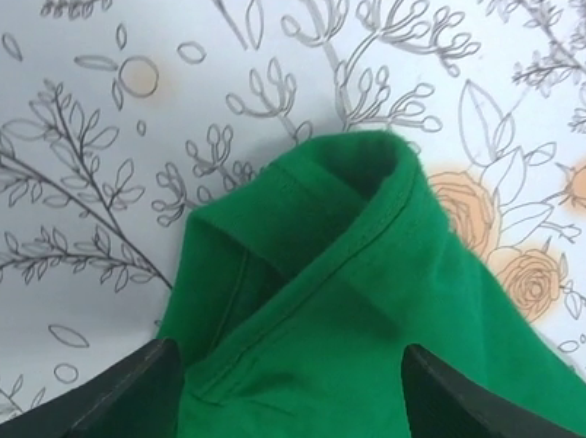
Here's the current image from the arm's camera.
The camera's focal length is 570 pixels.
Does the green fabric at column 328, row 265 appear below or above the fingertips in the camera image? The green fabric at column 328, row 265 appears above the fingertips in the camera image.
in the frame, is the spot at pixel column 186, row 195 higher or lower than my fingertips In the frame, the spot at pixel column 186, row 195 appears higher than the fingertips.
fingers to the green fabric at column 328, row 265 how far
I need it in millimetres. The gap is 28 millimetres.
